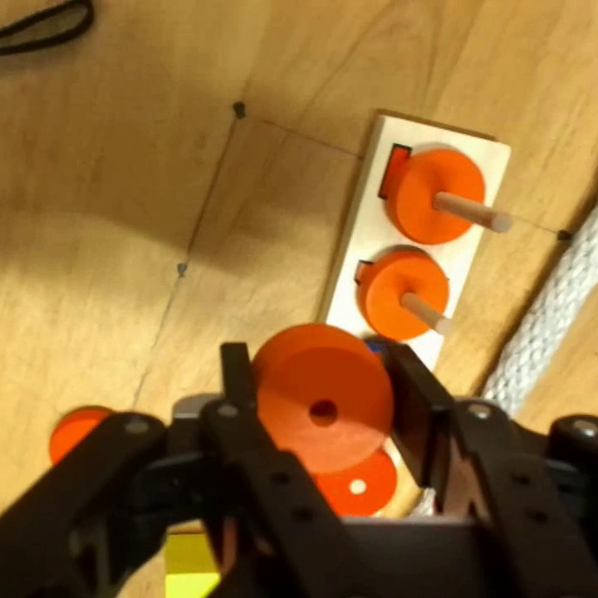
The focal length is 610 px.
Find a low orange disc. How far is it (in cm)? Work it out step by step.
Pixel: (325, 391)
Endpoints: (316, 324), (332, 471)
Size in pixels = sqrt((332 - 316)^2 + (471 - 324)^2) = 148 px
Physical size: about 3.8 cm
Distance = focal length * physical size / size in pixels = 610 * 3.8 / 148 = 15.7 cm
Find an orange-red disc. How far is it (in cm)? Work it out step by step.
Pixel: (406, 272)
Endpoints: (364, 316), (443, 272)
Size in pixels = sqrt((443 - 364)^2 + (316 - 272)^2) = 90 px
Physical size: about 3.6 cm
Distance = focal length * physical size / size in pixels = 610 * 3.6 / 90 = 24.4 cm
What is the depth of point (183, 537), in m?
0.303
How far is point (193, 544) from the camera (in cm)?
29.9
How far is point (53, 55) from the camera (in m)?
0.224
